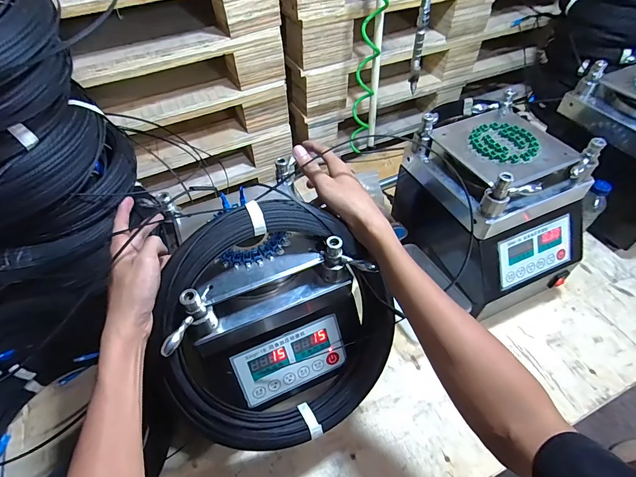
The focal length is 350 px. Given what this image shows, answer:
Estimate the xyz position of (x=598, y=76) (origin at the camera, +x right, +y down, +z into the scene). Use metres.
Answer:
(0.537, -0.310, 0.686)

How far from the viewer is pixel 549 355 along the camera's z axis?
626mm

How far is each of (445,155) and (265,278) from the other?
0.386 meters

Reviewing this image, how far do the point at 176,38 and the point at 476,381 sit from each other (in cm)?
86.3

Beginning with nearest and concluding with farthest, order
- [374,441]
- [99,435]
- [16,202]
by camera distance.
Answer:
[99,435] → [16,202] → [374,441]

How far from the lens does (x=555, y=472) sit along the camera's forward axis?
26.6 centimetres

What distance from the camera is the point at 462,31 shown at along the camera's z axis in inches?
39.17

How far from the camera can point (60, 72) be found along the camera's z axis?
0.486 metres

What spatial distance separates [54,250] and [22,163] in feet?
0.464

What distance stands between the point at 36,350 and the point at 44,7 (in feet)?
1.729

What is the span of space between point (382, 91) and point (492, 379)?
0.945 m

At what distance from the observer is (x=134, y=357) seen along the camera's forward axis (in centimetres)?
34.2

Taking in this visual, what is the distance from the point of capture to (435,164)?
1.961ft

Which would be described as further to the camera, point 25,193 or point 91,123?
point 91,123

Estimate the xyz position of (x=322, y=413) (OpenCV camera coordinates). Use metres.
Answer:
(0.006, 0.236, 0.466)

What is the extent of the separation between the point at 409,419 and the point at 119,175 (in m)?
0.632

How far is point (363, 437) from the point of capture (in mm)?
546

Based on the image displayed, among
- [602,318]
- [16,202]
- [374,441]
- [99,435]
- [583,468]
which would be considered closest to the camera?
[583,468]

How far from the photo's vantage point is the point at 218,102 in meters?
0.821

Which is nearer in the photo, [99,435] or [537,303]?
[99,435]

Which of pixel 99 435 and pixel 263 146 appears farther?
pixel 263 146

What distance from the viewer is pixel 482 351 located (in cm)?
34.9

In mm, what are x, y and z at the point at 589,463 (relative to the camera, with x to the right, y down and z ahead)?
(203, 168, 263)
